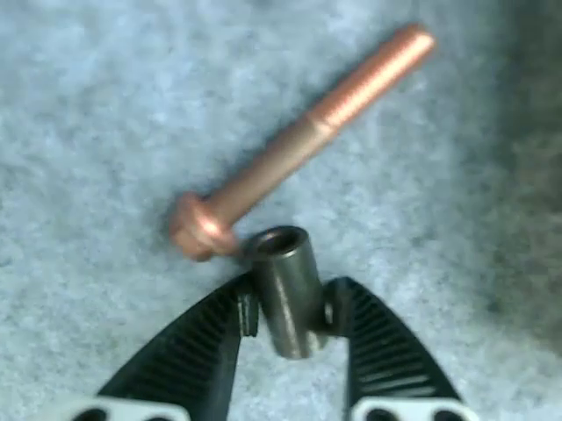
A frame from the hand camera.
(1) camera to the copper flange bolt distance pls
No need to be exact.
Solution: 10cm
